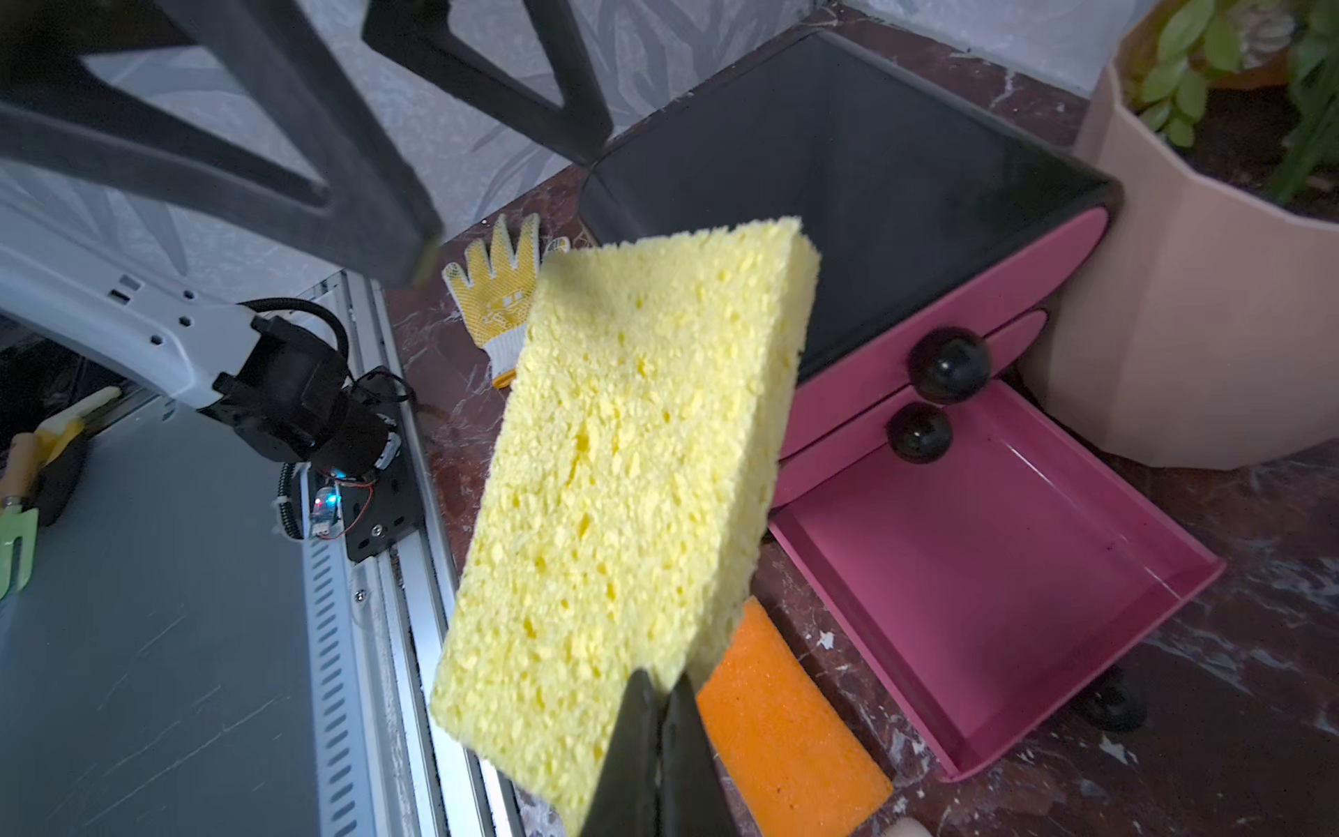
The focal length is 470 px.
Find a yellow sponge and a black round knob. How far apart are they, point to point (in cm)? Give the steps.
Yellow sponge: pixel (621, 524), depth ≈ 10.0 cm
Black round knob: pixel (950, 356), depth ≈ 19.0 cm
Gap in the image plane ≈ 13.5 cm
Depth gap = 19.0 − 10.0 = 9.0 cm
Total distance = √(gap in the image plane² + depth gap²) = √(13.5² + 9.0²) = 16.2 cm
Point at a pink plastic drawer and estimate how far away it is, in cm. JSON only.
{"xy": [992, 568], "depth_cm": 28.3}
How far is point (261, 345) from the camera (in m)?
0.344
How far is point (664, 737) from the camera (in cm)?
7.6
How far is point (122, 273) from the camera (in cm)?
28.6
